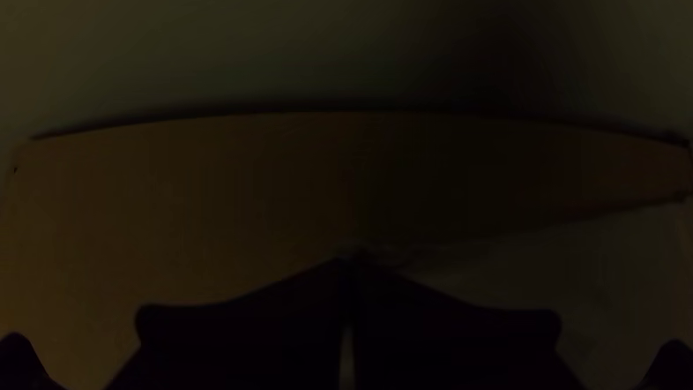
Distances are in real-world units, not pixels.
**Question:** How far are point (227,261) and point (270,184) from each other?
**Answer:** It comes to 46 mm.

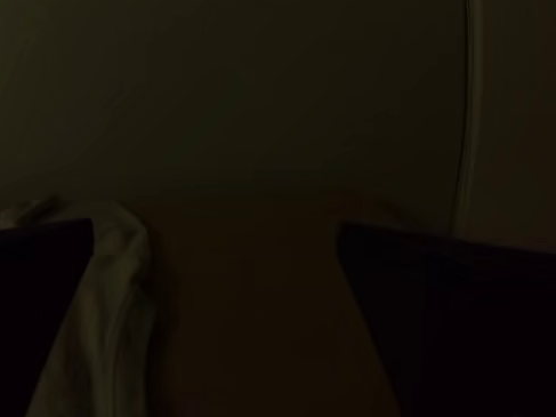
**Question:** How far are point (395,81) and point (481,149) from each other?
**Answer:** It comes to 241 mm.

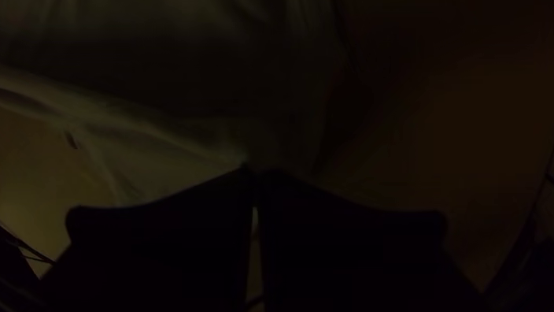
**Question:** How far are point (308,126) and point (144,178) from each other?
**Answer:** It comes to 129 mm.

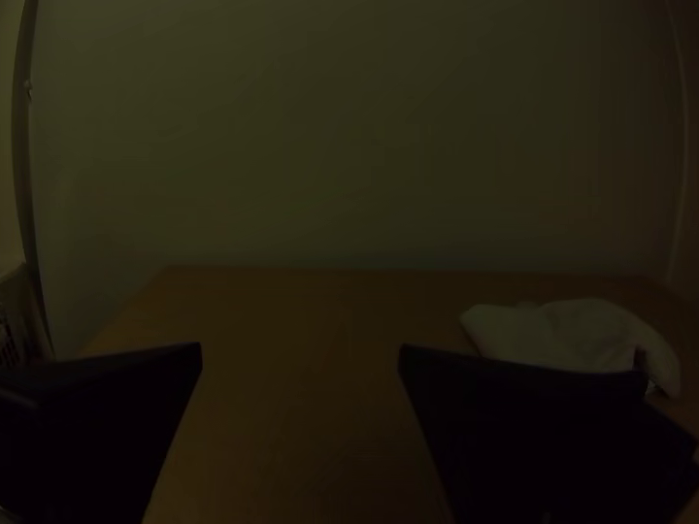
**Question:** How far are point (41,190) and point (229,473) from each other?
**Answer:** It comes to 660 mm.

